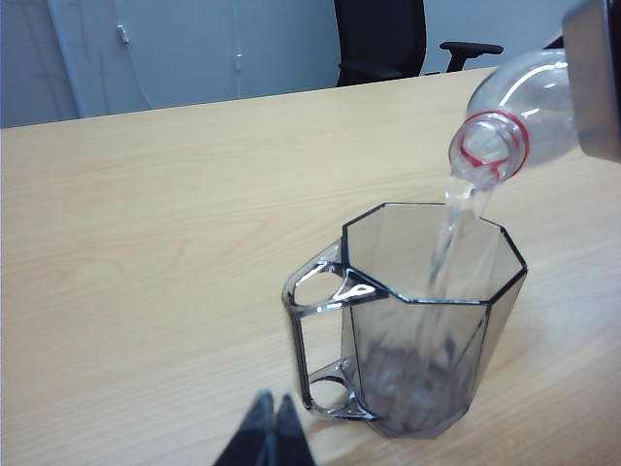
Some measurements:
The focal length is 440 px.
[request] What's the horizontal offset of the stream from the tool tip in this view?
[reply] From here, 3 in to the right.
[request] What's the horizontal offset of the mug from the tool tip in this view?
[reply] From here, 2 in to the right.
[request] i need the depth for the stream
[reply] Maybe 9 in.
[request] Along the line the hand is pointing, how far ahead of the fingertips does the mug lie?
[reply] The mug is 3 in ahead.
